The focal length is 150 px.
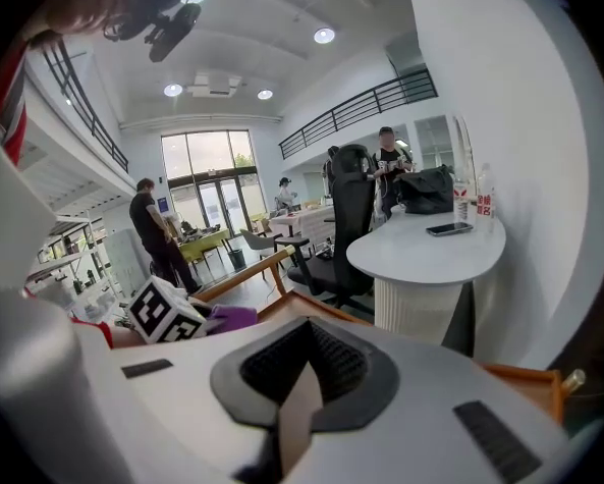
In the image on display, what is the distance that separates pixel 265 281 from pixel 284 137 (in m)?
5.533

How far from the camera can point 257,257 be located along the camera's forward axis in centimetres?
308.5

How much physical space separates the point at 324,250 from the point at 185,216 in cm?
493.3

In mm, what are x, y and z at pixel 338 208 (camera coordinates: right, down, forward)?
(152, -141, 621)

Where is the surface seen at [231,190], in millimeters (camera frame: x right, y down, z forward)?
(-2437, -1791, 4934)

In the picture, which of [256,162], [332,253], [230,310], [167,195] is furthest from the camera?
[256,162]

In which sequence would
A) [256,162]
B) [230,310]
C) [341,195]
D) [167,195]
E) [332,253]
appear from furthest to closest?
[256,162] → [167,195] → [332,253] → [341,195] → [230,310]

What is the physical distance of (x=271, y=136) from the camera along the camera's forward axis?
16.959 ft

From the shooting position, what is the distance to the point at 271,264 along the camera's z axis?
0.417 meters

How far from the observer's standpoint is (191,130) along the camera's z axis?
3.596 meters

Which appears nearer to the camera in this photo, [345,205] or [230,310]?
[230,310]

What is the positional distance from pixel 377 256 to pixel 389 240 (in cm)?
11.4

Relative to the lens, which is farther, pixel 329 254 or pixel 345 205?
pixel 329 254

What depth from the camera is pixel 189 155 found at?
384.8 centimetres

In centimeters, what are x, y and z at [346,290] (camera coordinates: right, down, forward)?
(24.0, 26.4, 78.6)

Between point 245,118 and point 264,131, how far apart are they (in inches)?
33.04

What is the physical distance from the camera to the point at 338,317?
0.314 meters

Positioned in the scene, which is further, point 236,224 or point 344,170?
point 236,224

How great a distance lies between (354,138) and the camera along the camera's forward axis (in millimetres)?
3459

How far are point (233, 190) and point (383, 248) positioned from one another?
5569 millimetres

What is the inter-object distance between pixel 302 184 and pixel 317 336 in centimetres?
647.7

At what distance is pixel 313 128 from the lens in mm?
4200

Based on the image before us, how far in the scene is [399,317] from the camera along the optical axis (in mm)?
343
